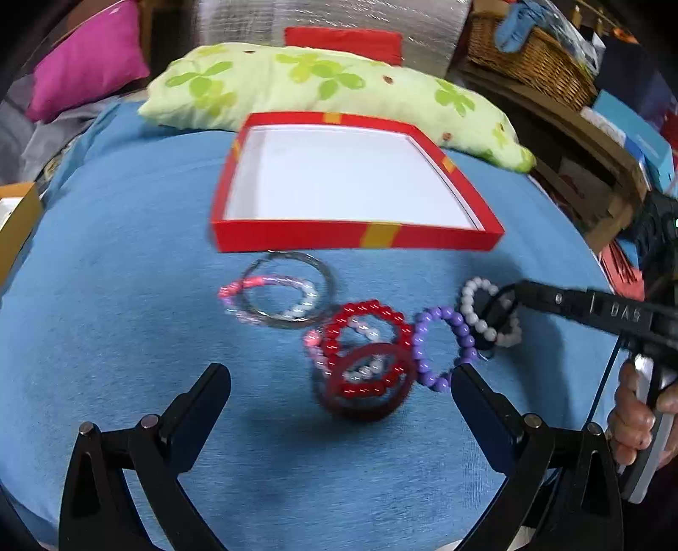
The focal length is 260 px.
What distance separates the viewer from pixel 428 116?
0.352 meters

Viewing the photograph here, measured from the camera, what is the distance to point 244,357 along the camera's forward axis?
144 millimetres

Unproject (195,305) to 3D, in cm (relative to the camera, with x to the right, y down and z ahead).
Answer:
(-9.7, 0.9, 15.7)

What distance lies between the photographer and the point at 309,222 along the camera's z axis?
0.176 metres

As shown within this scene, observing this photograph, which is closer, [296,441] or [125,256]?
[296,441]

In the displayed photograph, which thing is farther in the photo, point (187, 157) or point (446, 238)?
point (187, 157)

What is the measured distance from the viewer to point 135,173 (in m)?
0.241

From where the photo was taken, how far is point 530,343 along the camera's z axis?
18.4cm

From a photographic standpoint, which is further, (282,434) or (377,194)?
(377,194)

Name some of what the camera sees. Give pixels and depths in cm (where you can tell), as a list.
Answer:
- silver bangle (326, 279)
- blue cloth (127, 296): 14.8 cm
- wicker basket (529, 55)
- red bead bracelet (373, 307)
- green-flowered pillow (318, 80): 30.5 cm
- dark red bangle (364, 411)

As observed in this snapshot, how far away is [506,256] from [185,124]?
1.628ft

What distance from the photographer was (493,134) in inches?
15.15

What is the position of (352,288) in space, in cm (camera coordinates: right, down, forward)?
(1.0, -0.2, 18.5)

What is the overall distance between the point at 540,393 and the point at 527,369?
0.027m

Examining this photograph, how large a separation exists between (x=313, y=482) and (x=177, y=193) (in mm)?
282

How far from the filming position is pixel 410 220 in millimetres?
239

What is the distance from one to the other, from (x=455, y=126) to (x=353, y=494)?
0.519 metres

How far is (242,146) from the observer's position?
26.6cm
